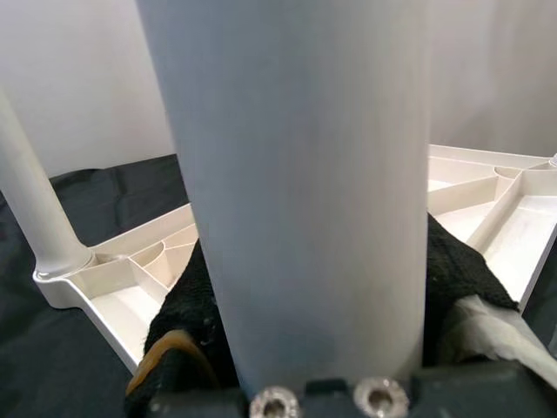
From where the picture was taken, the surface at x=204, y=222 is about 6.1 centimetres away.
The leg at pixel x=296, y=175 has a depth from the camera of 5.7 centimetres.
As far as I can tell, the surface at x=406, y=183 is 6.2 centimetres from the camera.
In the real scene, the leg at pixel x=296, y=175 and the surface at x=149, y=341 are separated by 3.8 centimetres, point to point.
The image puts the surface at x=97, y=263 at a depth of 28.4 centimetres.
